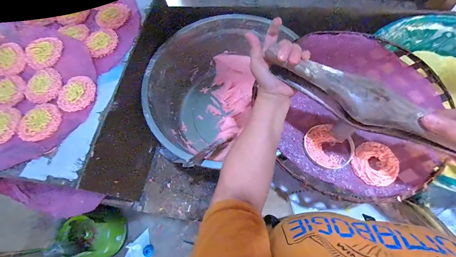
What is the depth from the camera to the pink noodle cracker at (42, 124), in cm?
41.7
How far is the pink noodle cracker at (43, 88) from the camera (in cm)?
44.9
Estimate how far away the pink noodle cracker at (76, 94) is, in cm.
43.6
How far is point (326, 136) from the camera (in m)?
0.404
